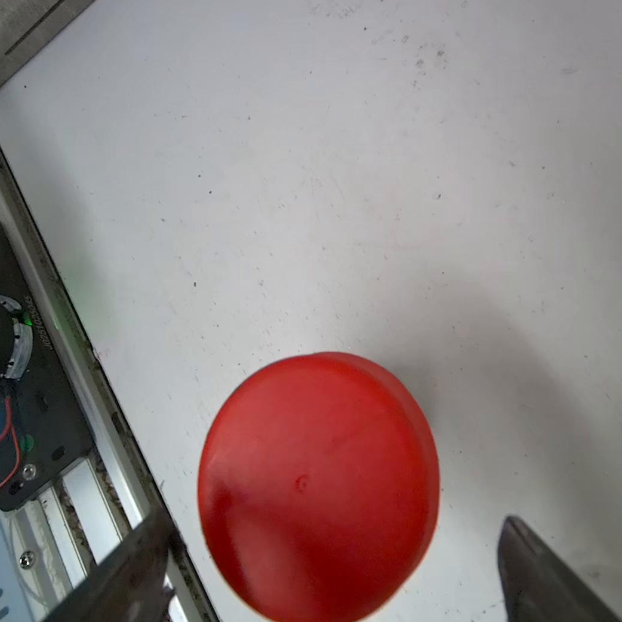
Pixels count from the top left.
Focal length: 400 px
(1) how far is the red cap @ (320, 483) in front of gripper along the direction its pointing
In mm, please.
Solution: 12 millimeters more.
